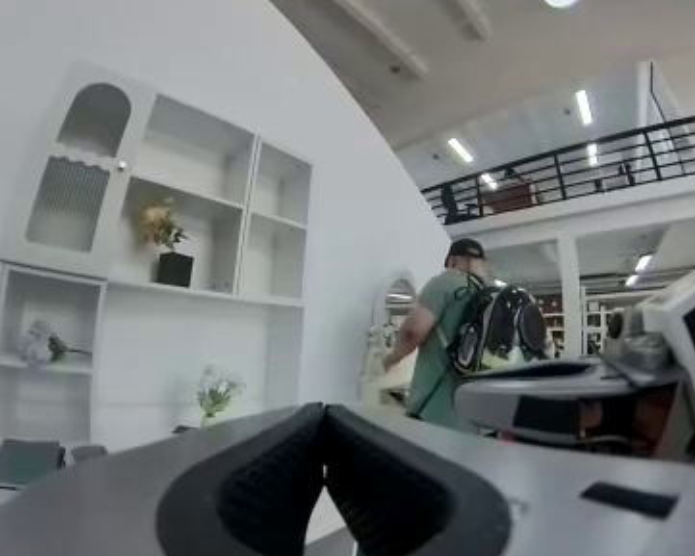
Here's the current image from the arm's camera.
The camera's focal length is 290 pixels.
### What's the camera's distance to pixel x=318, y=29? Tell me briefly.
Pixel x=318, y=29 sits 4.35 m from the camera.

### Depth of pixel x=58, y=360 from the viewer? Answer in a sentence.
The distance between the camera and pixel x=58, y=360 comes out to 0.57 m.

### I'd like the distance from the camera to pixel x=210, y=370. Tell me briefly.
The distance from the camera to pixel x=210, y=370 is 0.80 m.

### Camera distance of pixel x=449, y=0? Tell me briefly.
In camera coordinates, pixel x=449, y=0 has a depth of 3.82 m.

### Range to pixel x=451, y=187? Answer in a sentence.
From where the picture was taken, pixel x=451, y=187 is about 5.06 m away.

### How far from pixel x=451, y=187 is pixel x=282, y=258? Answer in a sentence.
Pixel x=451, y=187 lies at a distance from pixel x=282, y=258 of about 4.65 m.

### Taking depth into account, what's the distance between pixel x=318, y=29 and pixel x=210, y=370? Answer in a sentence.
The vector from pixel x=318, y=29 to pixel x=210, y=370 has a length of 6.06 m.

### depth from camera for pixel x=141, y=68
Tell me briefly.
Looking through the camera, pixel x=141, y=68 is about 0.89 m away.

